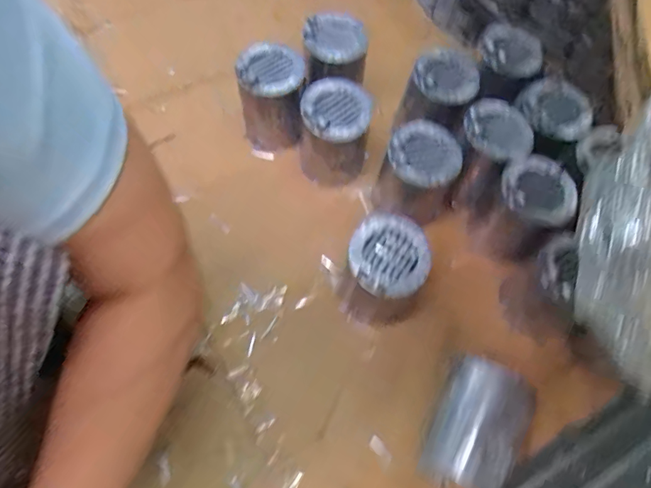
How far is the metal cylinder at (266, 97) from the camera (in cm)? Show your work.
Endpoints: (273, 43), (263, 151)
Actual span ~ 14.3 cm
Span in pixels = sqrt((273 - 263)**2 + (151 - 43)**2) = 108 px
Focal length ~ 470 px
Distance from the camera = focal length * actual span / span in pixels = 470 * 14.3 / 108 = 62.2 cm
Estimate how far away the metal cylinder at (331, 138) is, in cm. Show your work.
Endpoints: (337, 77), (335, 186)
Actual span ~ 14.1 cm
Span in pixels = sqrt((337 - 335)**2 + (186 - 77)**2) = 109 px
Distance from the camera = focal length * actual span / span in pixels = 470 * 14.1 / 109 = 60.8 cm
